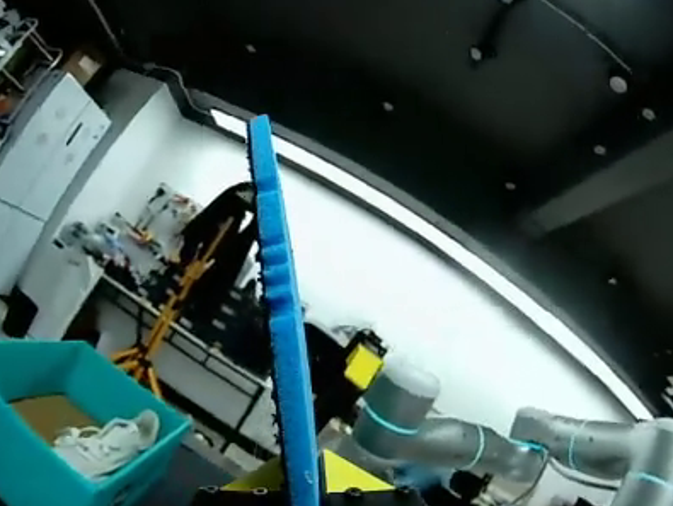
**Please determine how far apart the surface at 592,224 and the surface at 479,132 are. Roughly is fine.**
134 centimeters.

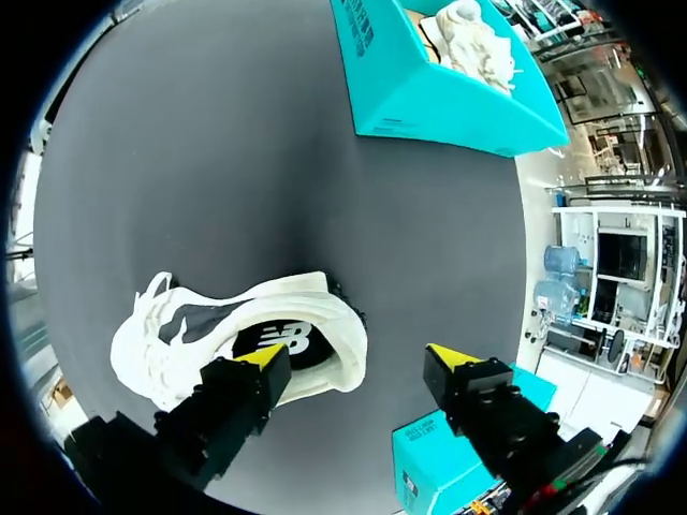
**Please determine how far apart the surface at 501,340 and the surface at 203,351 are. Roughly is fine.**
46 centimeters.

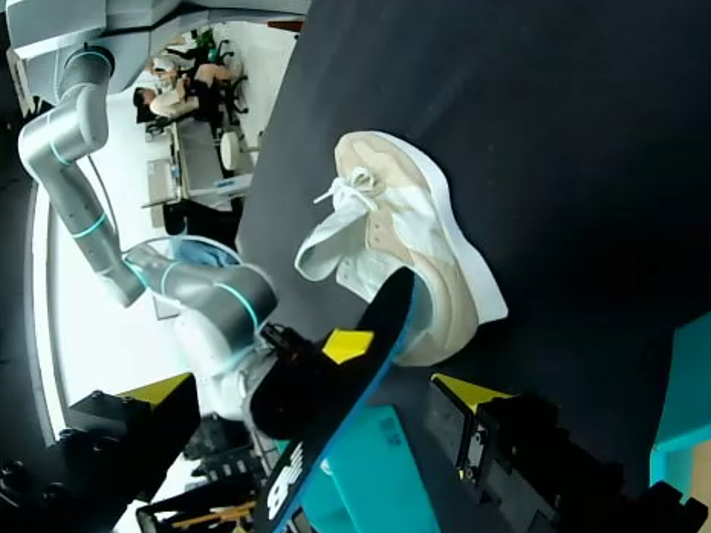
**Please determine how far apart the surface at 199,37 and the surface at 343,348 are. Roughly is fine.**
576 centimeters.

